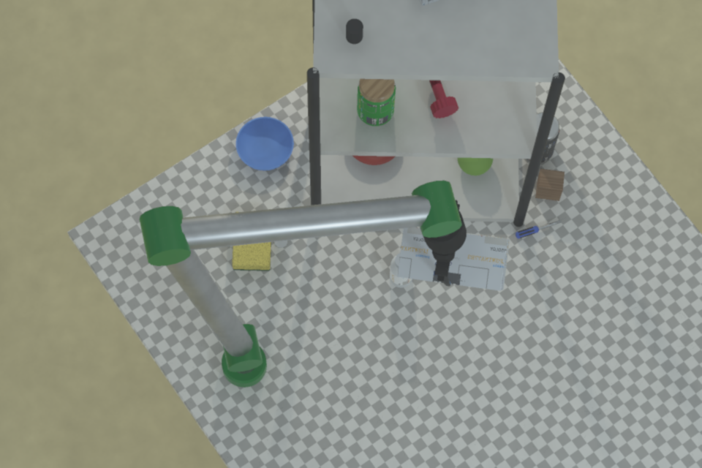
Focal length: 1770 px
**Question:** How far away from the viewer does the cylinder at column 354, row 31 sit, in m? Use a full sentence.
**Answer:** The scene depth at the cylinder at column 354, row 31 is 2.82 metres.

**Question:** How far away from the viewer does the screwdriver at column 534, row 229 sit, in m? Use a full sentence.
**Answer:** The scene depth at the screwdriver at column 534, row 229 is 3.43 metres.

**Question:** How far away from the viewer does the spot at column 265, row 161 sit, in m? Use a full sentence.
**Answer:** The scene depth at the spot at column 265, row 161 is 3.48 metres.

**Question:** How far away from the viewer does the spot at column 551, row 194 sit, in m? Use a full sentence.
**Answer:** The scene depth at the spot at column 551, row 194 is 3.44 metres.

**Question:** How far away from the viewer does the jar at column 376, row 101 sit, in m? Use a full sentence.
**Answer:** The scene depth at the jar at column 376, row 101 is 3.05 metres.

